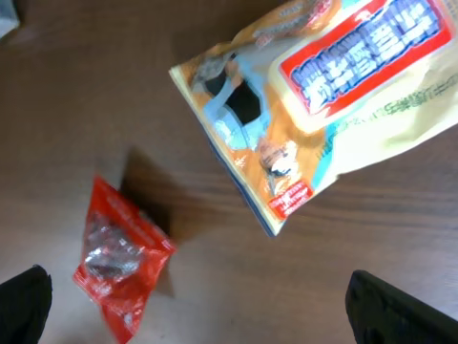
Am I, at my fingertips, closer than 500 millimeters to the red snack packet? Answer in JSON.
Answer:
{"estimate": true}
